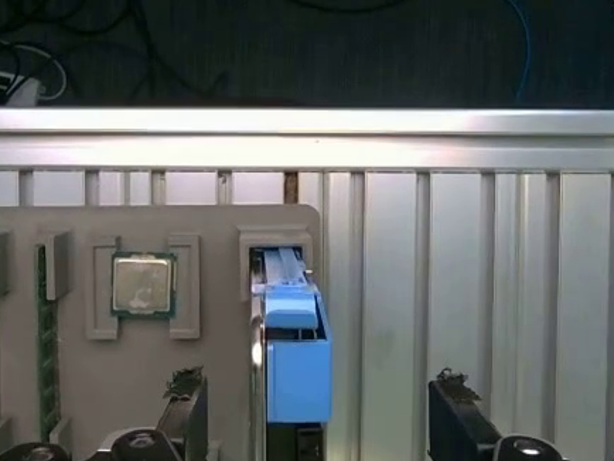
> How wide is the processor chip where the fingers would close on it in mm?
37 mm
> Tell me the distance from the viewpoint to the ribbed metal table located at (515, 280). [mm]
338 mm
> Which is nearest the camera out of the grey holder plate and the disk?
the disk
